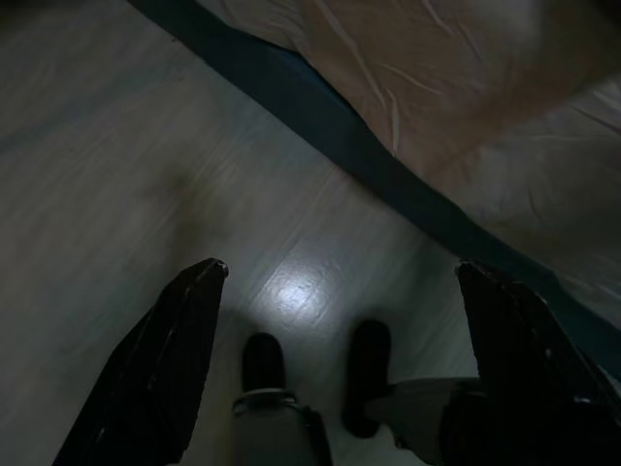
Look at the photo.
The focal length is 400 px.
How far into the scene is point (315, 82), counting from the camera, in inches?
Point (315, 82) sits about 19.5 inches away.

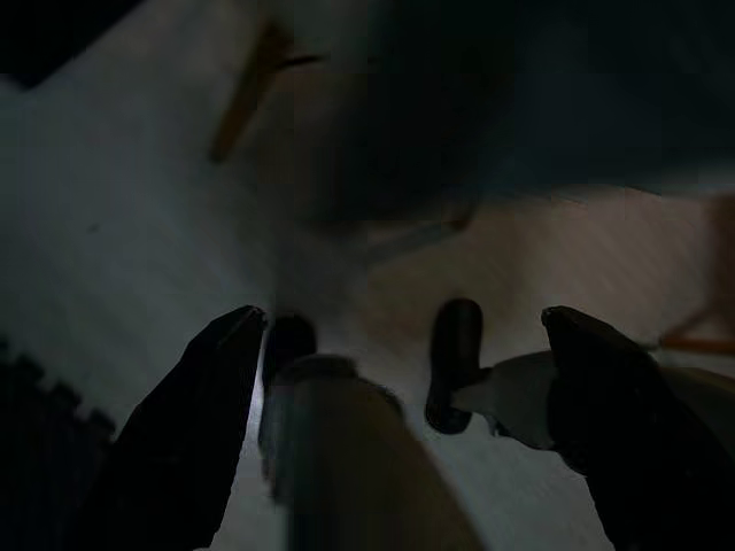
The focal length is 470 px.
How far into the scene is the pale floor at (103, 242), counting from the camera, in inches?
The pale floor at (103, 242) sits about 22.1 inches away.

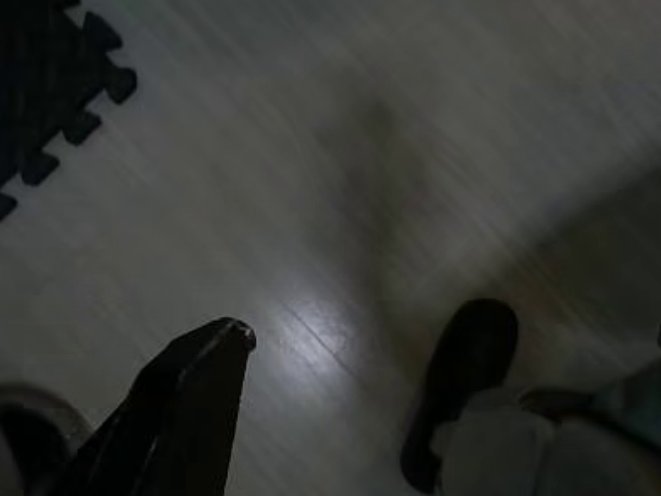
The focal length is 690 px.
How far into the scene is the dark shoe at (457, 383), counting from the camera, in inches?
The dark shoe at (457, 383) sits about 22.3 inches away.

